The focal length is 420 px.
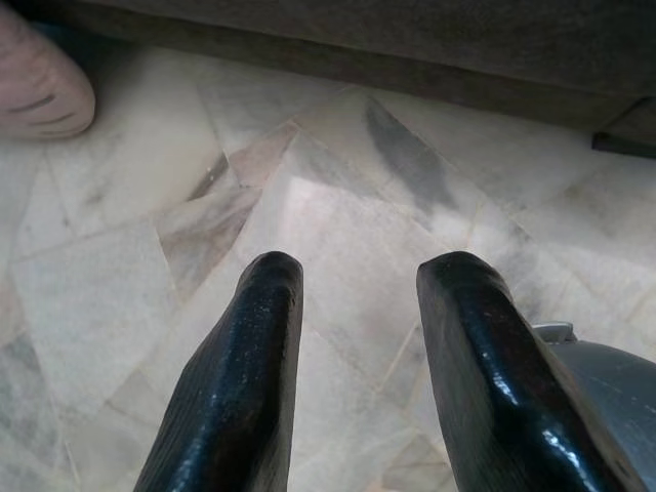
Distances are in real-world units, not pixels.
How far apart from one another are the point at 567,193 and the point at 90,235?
812 millimetres

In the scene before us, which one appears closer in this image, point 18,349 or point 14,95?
point 14,95

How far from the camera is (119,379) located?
0.705 metres

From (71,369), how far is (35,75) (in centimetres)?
48.3

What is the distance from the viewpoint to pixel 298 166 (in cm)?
70.1

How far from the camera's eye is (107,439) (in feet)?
2.291

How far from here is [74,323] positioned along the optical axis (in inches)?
28.98

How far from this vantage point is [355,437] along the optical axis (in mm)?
622

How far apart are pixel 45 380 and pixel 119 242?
0.908 feet

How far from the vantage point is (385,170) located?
0.673 m

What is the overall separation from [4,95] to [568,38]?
28.50 inches

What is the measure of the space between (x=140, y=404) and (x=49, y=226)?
0.382 m

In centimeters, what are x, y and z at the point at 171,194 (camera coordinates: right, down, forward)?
(-28.7, -9.0, 74.0)

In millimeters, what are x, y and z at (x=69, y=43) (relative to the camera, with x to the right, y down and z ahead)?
(-532, -406, 834)

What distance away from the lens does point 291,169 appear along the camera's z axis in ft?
2.305

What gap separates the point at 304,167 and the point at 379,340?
307 millimetres

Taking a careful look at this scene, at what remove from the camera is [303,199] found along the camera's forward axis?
0.689m

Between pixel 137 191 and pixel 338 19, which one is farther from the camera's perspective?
pixel 137 191

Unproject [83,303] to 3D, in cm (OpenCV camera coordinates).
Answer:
(-44.5, 10.6, 73.8)

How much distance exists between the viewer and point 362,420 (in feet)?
2.044

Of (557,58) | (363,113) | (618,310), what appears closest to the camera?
(557,58)

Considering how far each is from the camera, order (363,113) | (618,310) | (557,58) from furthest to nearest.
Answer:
1. (363,113)
2. (618,310)
3. (557,58)
